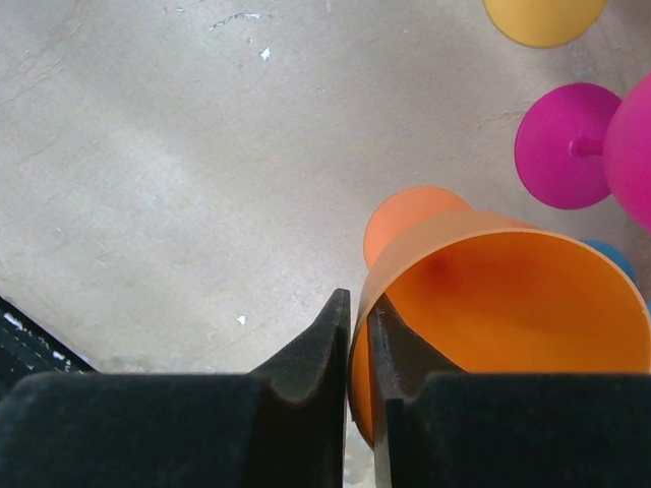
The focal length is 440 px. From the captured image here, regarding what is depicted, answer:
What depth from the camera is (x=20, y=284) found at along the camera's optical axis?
30.0 cm

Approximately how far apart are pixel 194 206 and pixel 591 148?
241 mm

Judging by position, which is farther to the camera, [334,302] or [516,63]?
[516,63]

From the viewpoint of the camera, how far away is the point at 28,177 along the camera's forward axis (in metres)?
0.29

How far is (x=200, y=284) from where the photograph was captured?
0.29 metres

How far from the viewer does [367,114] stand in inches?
10.36

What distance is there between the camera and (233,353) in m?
0.30

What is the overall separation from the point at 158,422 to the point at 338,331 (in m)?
0.08

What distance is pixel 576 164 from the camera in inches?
10.04

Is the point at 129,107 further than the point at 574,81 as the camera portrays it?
Yes

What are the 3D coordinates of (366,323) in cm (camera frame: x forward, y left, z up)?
(11.5, -1.1, -2.1)

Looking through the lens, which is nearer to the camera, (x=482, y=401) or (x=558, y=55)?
(x=482, y=401)

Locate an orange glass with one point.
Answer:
(514, 305)

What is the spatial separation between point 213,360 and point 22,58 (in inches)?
8.40

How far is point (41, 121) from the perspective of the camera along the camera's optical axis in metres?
0.28

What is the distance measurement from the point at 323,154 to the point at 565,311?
0.552ft

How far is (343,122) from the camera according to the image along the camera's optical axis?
265mm

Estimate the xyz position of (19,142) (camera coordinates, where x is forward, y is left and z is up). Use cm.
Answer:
(28.2, 18.4, 6.1)
